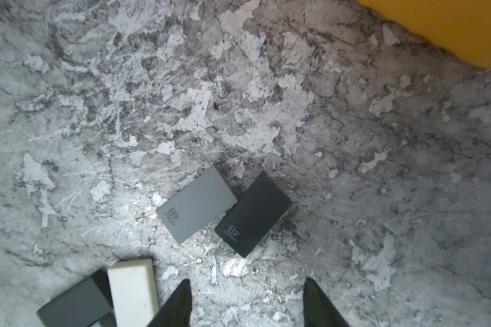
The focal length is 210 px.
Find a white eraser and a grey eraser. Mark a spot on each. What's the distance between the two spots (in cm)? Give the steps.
White eraser: pixel (133, 296), depth ≈ 13.3 cm
Grey eraser: pixel (196, 205), depth ≈ 12.6 cm
Difference across the image ≈ 6.9 cm
Depth difference = 13.3 - 12.6 = 0.7 cm
Distance = sqrt(difference across the image^2 + depth difference^2) = sqrt(6.9^2 + 0.7^2) = 6.9 cm
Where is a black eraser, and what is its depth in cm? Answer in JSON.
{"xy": [253, 216], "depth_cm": 12.6}
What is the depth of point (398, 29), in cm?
12.3
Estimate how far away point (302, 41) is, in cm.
12.6
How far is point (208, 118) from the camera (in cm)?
13.1
